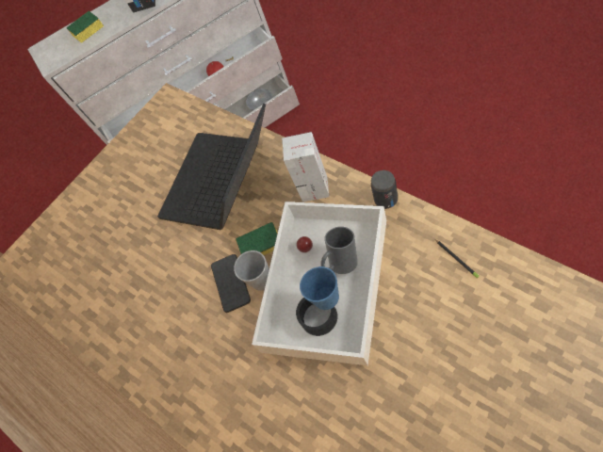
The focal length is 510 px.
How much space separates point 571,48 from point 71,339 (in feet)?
7.50

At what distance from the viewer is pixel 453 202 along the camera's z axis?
6.595ft

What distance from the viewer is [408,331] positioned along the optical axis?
1.18m

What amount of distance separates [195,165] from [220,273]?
378 mm

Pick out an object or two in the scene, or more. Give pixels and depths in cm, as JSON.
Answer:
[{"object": "laptop", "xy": [210, 178], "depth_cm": 152.4}, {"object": "box", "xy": [305, 167], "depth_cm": 128.3}, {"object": "mug", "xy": [340, 256], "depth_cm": 121.9}, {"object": "ball", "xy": [304, 244], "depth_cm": 131.0}]

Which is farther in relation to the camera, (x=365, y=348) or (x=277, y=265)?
(x=277, y=265)

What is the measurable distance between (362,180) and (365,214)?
14.2 cm

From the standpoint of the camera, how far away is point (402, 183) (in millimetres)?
2109

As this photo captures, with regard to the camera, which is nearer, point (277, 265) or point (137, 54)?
point (277, 265)

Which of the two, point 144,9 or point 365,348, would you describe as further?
point 144,9

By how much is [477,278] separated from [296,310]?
43.9cm

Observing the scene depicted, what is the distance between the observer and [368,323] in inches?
45.20

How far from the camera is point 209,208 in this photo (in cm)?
147.3

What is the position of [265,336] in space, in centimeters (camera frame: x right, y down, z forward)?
(-8.6, 26.6, 123.9)

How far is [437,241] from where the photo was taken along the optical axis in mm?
1263

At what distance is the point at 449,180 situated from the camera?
206.3 centimetres

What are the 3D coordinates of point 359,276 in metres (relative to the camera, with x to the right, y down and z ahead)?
(0.145, 0.126, 1.275)

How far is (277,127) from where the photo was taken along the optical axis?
7.918ft
